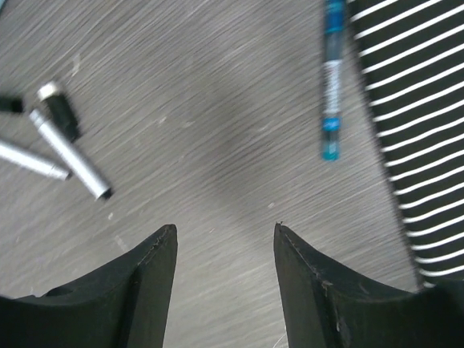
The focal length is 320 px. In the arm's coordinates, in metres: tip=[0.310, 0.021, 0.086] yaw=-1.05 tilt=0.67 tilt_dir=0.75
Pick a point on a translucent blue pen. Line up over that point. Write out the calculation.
Translucent blue pen: pixel (337, 14)
Where the gripper would land: (243, 193)
Offset right in the picture ≈ 0.055 m
Offset up in the picture ≈ 0.110 m
Picture right, in the arm's axes = (cos(yaw), sin(yaw)) = (cos(-1.05), sin(-1.05)) = (0.498, -0.867)
Picture up, in the arm's axes = (-sin(yaw), cos(yaw)) = (0.867, 0.498)
Move = offset right × picture right + offset up × picture up = 0.055 × (0.498, -0.867) + 0.110 × (0.867, 0.498) = (0.123, 0.007) m
Target = tip + move = (0.310, 0.021) + (0.123, 0.007) = (0.433, 0.028) m
Distance to move = √(0.123² + 0.007²) = 0.123 m
Lined up before moving (within 0.02 m)? 0.123 ≥ 0.02, so no
